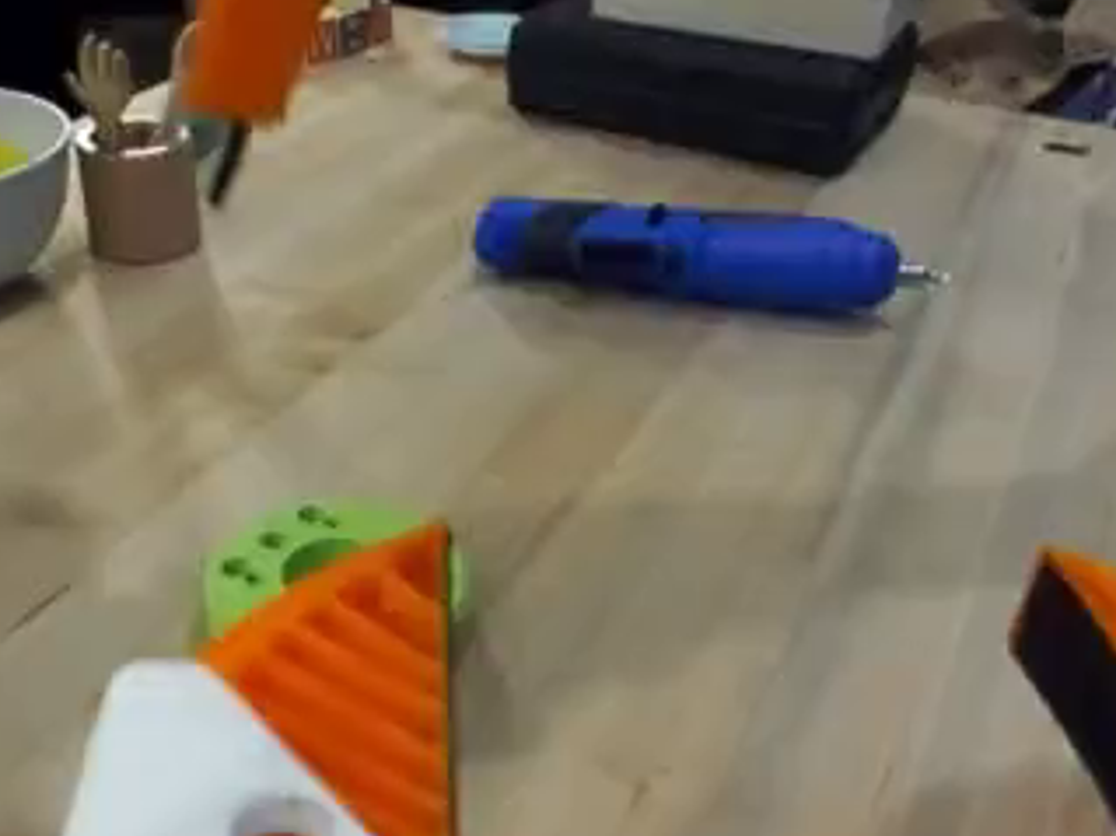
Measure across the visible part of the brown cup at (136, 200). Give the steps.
Real span ≈ 7.1 cm
Endpoints: (136, 120), (136, 264)
Span in the image = 264 - 120 = 144 px
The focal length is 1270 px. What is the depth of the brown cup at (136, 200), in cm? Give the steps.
Distance = focal length × real span / span in the image = 1270 × 7.1 / 144 = 62.6 cm
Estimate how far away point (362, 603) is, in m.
0.173
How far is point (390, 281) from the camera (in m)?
0.651
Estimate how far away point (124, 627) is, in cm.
43.1
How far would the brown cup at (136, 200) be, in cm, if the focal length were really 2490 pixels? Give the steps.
Distance = focal length × real span / span in the image = 2490 × 7.1 / 144 = 122.8 cm
